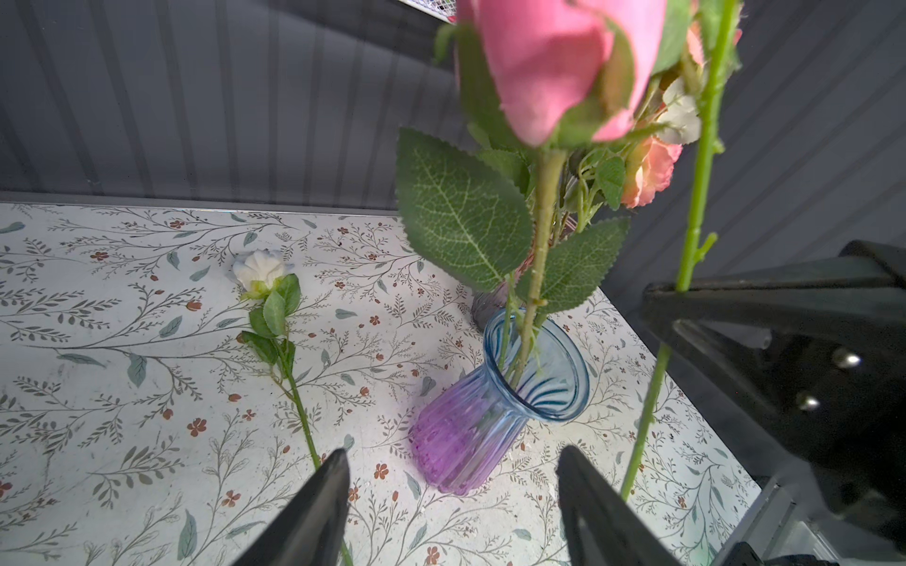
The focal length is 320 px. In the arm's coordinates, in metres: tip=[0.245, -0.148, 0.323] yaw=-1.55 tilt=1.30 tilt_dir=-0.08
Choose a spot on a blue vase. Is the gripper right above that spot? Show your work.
Blue vase: at (465, 430)
Where the gripper would land: below the picture
Offset right in the picture ≈ 0.087 m
Offset up in the picture ≈ 0.101 m
Picture right, in the arm's axes = (cos(yaw), sin(yaw)) = (cos(-1.55), sin(-1.55)) = (0.021, -1.000)
Picture up, in the arm's axes = (-sin(yaw), cos(yaw)) = (1.000, 0.021)
Move = offset right × picture right + offset up × picture up = 0.087 × (0.021, -1.000) + 0.101 × (1.000, 0.021) = (0.103, -0.085) m
Target = tip + move = (0.245, -0.148) + (0.103, -0.085) = (0.348, -0.233) m
Distance to move = √(0.103² + (-0.085)²) = 0.134 m
Lined up (within 0.02 m)? 0.134 ≥ 0.02, so no
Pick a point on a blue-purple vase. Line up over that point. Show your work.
Blue-purple vase: at (490, 417)
Where the gripper would land: below the picture
Offset right in the picture ≈ 0.095 m
Offset up in the picture ≈ 0.097 m
Picture right, in the arm's axes = (cos(yaw), sin(yaw)) = (cos(-1.55), sin(-1.55)) = (0.021, -1.000)
Picture up, in the arm's axes = (-sin(yaw), cos(yaw)) = (1.000, 0.021)
Move = offset right × picture right + offset up × picture up = 0.095 × (0.021, -1.000) + 0.097 × (1.000, 0.021) = (0.099, -0.093) m
Target = tip + move = (0.245, -0.148) + (0.099, -0.093) = (0.344, -0.241) m
Distance to move = √(0.099² + (-0.093)²) = 0.136 m
Already lined up (within 0.02 m)? 0.136 ≥ 0.02, so no
